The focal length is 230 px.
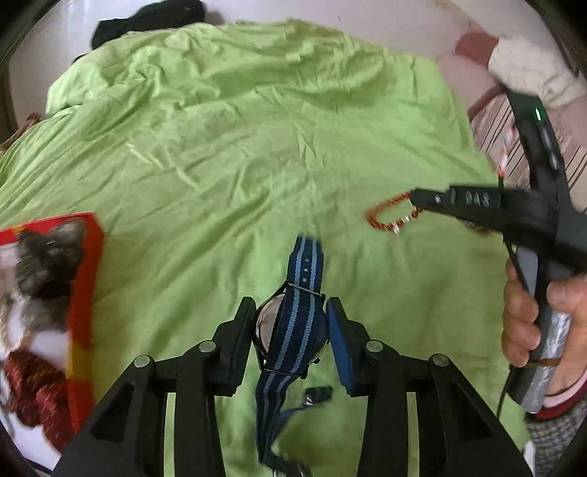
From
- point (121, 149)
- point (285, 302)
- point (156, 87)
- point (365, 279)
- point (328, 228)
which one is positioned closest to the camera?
point (285, 302)

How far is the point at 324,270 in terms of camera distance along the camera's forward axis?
7.41 inches

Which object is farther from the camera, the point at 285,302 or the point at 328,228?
the point at 328,228

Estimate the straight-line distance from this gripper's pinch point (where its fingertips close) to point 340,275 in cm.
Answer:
7.3

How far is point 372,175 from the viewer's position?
0.293m

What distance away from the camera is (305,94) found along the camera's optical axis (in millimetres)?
350

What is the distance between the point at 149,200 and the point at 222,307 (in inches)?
5.58

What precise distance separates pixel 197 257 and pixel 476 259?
1.093ft

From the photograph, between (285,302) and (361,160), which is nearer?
(285,302)

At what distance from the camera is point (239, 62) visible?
0.306 meters

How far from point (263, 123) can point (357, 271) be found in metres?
0.271

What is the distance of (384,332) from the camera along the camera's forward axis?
0.162m

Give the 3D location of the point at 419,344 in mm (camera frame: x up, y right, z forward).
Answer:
(-85, 110, 158)

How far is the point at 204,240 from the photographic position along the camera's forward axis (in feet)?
0.591

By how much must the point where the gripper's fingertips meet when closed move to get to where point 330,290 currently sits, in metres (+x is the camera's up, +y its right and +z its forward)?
(-0.002, 0.031, 0.048)

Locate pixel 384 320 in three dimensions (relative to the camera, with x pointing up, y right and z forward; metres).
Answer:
(-0.062, 0.077, 0.169)

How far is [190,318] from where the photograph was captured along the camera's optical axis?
14.2 centimetres

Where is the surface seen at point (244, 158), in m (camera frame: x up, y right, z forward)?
(0.106, -0.057, 0.257)

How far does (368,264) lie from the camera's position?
0.662 feet

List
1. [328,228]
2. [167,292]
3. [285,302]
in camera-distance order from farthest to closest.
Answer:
[328,228]
[167,292]
[285,302]

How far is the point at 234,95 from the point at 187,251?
1.086ft

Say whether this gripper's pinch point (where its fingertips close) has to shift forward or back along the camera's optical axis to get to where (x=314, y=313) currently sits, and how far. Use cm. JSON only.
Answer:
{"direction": "back", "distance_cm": 2.6}

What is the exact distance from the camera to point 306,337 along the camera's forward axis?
98 mm

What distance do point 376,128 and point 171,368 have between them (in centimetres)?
46.6

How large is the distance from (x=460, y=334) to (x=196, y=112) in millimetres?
469

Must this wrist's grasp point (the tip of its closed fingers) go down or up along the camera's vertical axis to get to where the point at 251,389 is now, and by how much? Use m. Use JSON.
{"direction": "down", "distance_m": 0.058}
